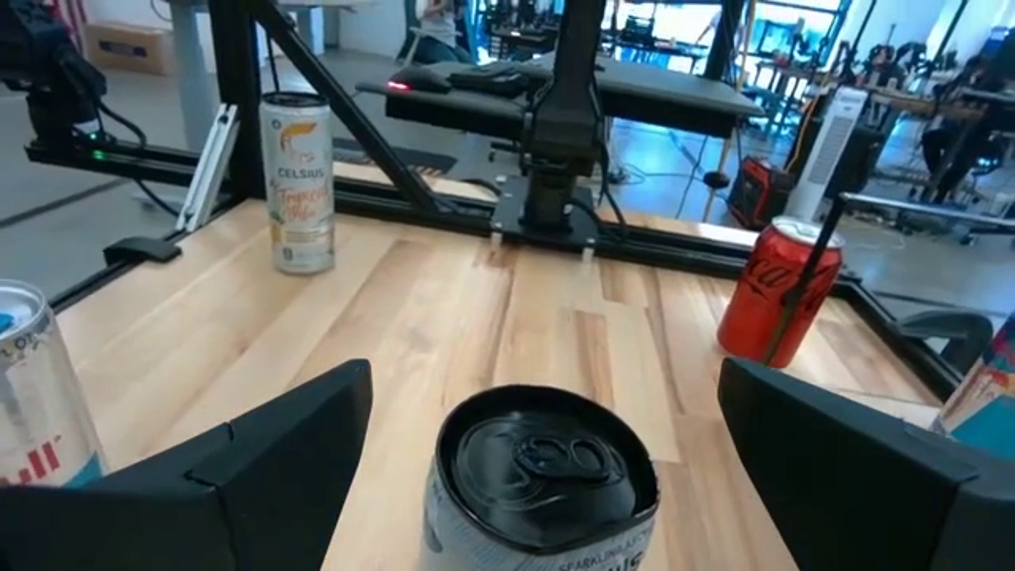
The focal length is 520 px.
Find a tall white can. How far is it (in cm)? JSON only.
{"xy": [294, 111], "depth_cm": 40.7}
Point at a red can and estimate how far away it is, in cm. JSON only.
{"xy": [784, 245], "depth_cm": 39.7}
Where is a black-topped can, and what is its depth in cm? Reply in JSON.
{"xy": [541, 482], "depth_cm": 11.9}
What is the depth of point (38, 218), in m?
2.100
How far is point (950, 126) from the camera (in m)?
3.537
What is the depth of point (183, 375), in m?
0.348
